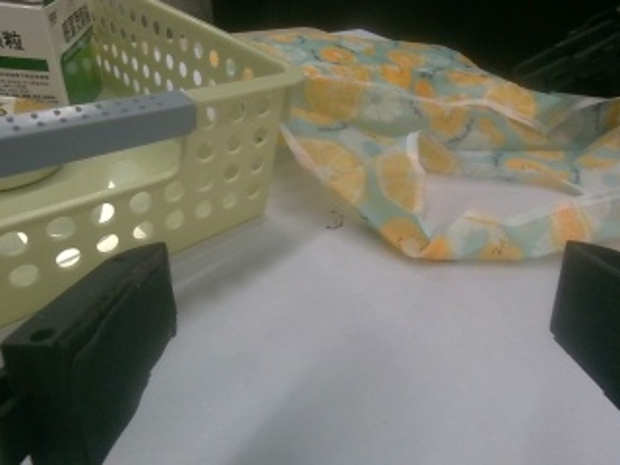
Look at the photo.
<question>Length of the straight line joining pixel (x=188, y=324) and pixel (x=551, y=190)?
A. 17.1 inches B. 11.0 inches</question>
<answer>B</answer>
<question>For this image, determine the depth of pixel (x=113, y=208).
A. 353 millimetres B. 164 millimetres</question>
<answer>B</answer>
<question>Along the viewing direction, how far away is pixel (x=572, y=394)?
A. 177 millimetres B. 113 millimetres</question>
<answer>A</answer>
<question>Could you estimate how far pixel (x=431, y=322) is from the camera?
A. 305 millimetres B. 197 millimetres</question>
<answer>B</answer>
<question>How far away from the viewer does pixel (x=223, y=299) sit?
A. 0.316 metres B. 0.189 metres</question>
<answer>B</answer>
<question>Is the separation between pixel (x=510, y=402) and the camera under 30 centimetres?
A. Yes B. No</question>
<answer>A</answer>
